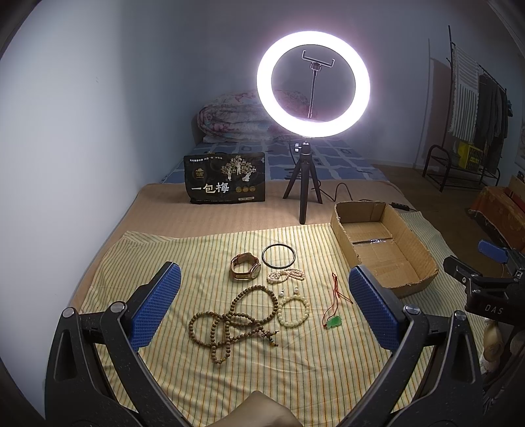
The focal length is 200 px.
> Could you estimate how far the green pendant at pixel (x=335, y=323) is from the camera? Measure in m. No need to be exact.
0.28
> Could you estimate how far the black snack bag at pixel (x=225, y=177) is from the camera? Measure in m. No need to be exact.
0.56
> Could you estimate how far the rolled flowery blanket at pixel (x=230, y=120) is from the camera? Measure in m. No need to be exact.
1.14
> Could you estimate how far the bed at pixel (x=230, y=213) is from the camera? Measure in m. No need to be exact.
0.55
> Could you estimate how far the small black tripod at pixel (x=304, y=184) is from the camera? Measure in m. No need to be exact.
0.50
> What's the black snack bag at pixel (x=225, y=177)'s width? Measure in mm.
145
